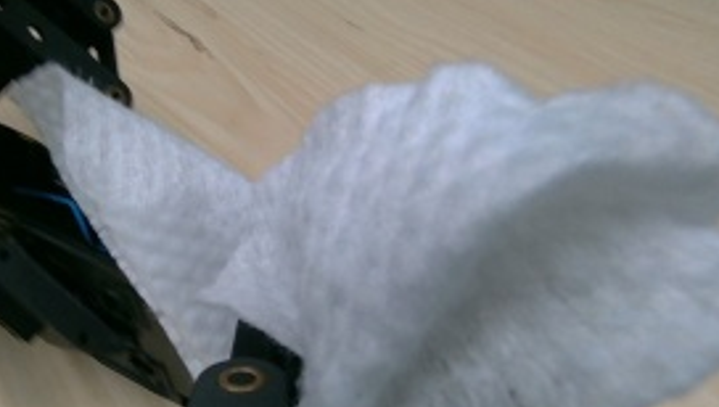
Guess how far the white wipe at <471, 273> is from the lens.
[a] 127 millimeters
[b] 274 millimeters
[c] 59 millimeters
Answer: [c] 59 millimeters
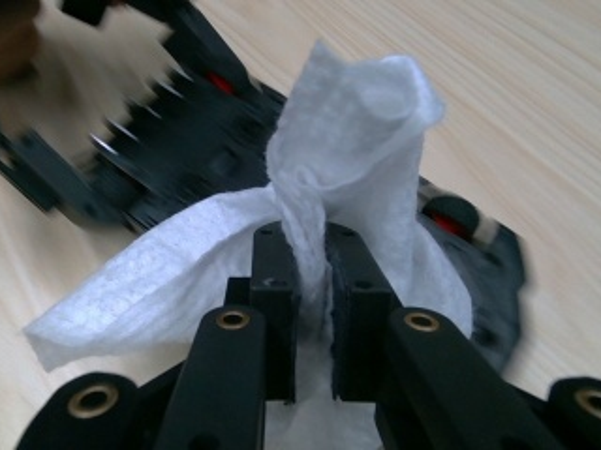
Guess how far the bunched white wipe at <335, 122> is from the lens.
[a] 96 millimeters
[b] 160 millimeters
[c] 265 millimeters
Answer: [a] 96 millimeters
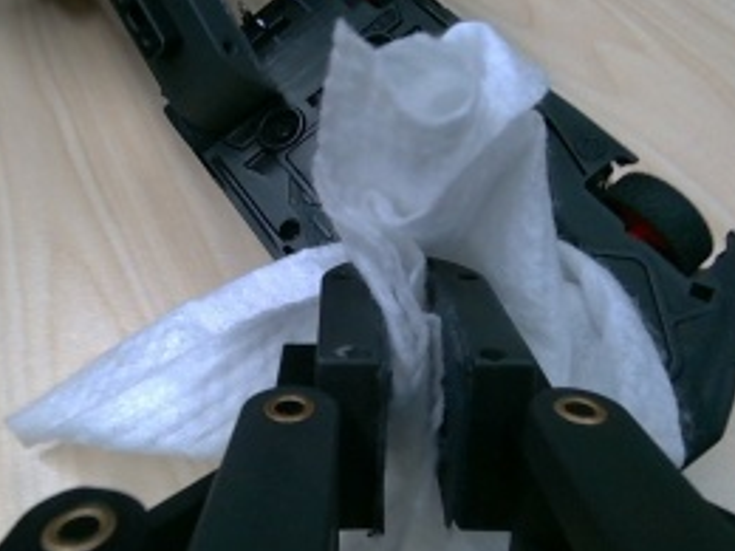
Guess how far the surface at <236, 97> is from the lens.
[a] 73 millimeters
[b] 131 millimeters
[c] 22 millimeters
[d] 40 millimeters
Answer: [b] 131 millimeters
